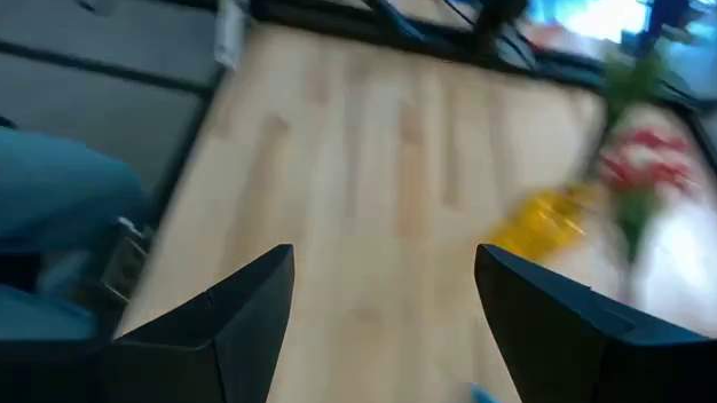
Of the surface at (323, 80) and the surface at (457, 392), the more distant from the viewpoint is the surface at (323, 80).
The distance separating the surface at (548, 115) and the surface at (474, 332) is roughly 37.7 centimeters.
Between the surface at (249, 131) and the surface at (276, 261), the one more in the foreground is the surface at (276, 261).
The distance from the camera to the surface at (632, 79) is 25.3 centimeters.
